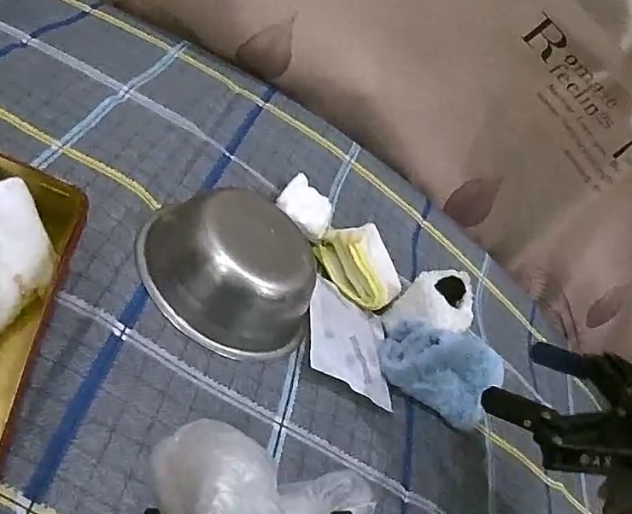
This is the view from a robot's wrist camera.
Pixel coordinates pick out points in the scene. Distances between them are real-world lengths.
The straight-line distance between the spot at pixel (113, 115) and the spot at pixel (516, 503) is 46 centimeters.
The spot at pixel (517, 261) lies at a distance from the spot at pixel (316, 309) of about 39 centimeters.
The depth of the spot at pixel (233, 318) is 30 centimeters.
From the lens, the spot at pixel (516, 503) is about 40 centimeters away.
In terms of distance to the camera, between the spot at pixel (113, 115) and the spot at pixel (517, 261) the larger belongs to the spot at pixel (517, 261).
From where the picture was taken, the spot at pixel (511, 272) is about 65 centimeters away.
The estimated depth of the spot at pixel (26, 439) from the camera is 19 centimeters.
